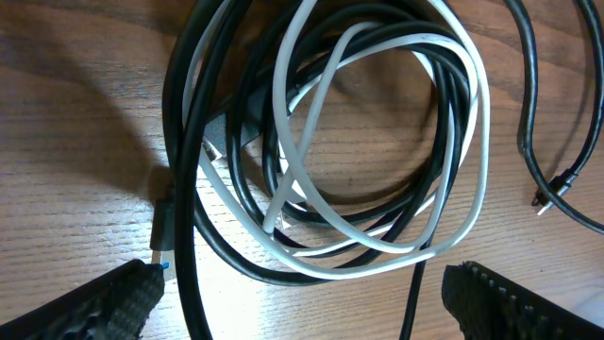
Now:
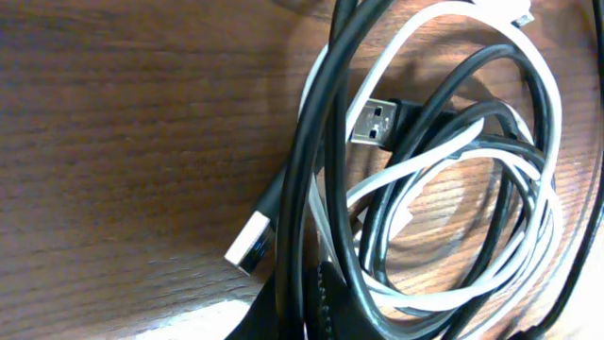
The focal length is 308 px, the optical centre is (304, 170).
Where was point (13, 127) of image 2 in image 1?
out of view
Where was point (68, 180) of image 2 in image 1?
out of view
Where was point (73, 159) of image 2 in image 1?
out of view
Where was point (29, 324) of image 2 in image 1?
out of view
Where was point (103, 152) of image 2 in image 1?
out of view
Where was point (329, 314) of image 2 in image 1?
on the gripper
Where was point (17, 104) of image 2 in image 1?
out of view
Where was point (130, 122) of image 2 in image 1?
out of view
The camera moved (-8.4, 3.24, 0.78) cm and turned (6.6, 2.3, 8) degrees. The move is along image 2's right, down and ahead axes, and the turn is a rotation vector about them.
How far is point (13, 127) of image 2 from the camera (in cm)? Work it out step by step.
In image 1: out of view, so can't triangulate
Depth by eye ≈ 5.9 cm
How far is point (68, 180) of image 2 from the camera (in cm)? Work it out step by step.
In image 1: out of view, so can't triangulate
Depth by eye ≈ 6.6 cm
